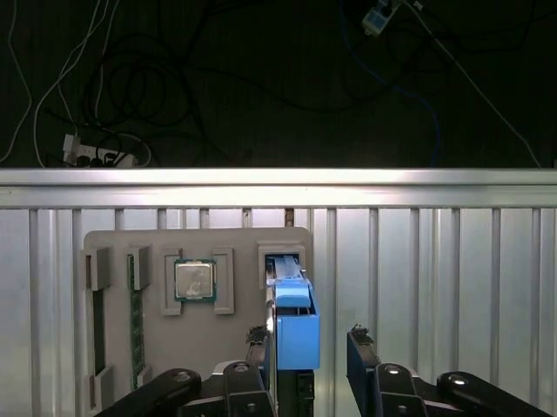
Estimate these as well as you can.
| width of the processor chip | 3 cm |
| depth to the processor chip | 30 cm |
